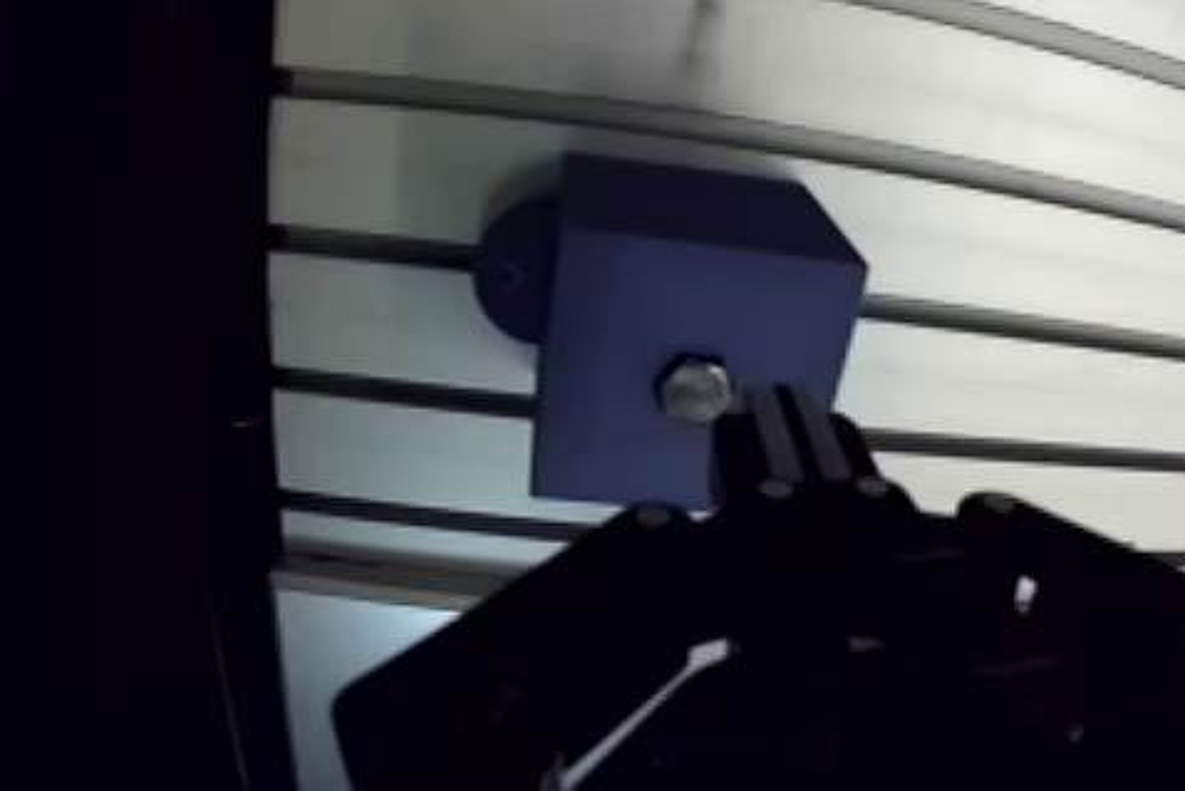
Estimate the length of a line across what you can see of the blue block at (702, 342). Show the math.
True size ~ 7.4 cm
Edges: (549, 323), (844, 360)
Size in the image = sqrt((844 - 549)**2 + (360 - 323)**2) = 297 px
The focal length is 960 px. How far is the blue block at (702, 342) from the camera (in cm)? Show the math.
Distance from the camera = focal length * true size / size in the image = 960 * 7.4 / 297 = 23.9 cm
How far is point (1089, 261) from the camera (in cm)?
30.3
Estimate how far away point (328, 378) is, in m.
0.31
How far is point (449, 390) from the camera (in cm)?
32.0
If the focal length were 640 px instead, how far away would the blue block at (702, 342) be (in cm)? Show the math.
Distance from the camera = focal length * true size / size in the image = 640 * 7.4 / 297 = 15.9 cm
